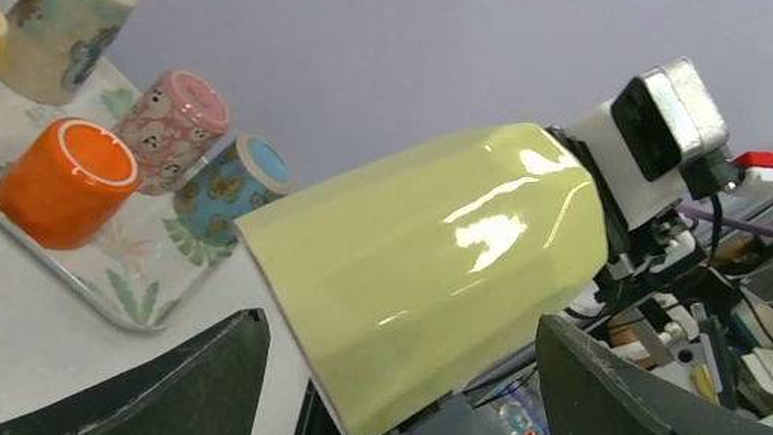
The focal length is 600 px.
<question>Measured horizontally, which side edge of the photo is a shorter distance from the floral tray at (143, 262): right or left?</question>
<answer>Left</answer>
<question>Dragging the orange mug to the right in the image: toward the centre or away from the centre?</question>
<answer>Toward the centre</answer>
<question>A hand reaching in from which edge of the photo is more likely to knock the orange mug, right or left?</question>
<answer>Left</answer>
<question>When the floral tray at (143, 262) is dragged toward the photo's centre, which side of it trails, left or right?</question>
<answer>Left</answer>
